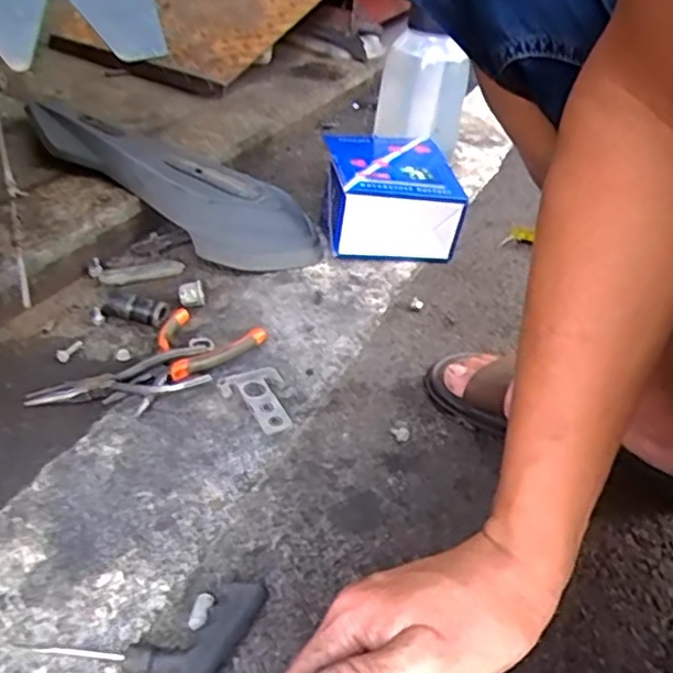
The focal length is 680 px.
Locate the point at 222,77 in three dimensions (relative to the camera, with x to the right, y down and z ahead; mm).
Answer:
(-182, -415, 1092)

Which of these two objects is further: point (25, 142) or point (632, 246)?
point (25, 142)

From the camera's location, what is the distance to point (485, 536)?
1.049 feet

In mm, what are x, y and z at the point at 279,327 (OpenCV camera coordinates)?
(-59, -10, 711)

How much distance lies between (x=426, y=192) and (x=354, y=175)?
0.287 feet

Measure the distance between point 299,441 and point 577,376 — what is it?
12.32 inches

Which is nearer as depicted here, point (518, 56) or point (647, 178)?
point (647, 178)

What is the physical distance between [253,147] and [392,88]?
21.8 centimetres

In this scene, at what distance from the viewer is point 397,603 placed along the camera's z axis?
0.30m

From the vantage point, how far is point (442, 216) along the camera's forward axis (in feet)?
2.70

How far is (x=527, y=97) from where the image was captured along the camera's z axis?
434mm

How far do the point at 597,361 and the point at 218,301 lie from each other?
49.2 centimetres

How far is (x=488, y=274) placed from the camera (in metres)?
0.86

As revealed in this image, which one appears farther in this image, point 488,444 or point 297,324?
point 297,324

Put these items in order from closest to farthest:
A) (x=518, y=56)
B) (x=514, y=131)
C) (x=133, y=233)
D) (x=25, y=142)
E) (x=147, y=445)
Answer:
(x=518, y=56), (x=514, y=131), (x=147, y=445), (x=133, y=233), (x=25, y=142)

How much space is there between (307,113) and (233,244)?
1.530 feet

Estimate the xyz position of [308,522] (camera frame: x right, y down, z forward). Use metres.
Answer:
(-0.021, 0.142, 0.519)

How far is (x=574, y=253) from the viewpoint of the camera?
0.33m

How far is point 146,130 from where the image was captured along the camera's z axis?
94.9 centimetres

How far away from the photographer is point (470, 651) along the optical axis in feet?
0.93

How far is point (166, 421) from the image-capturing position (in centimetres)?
58.3

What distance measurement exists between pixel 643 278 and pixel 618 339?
0.03 metres

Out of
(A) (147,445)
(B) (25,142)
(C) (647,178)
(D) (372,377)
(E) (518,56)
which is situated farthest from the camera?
(B) (25,142)
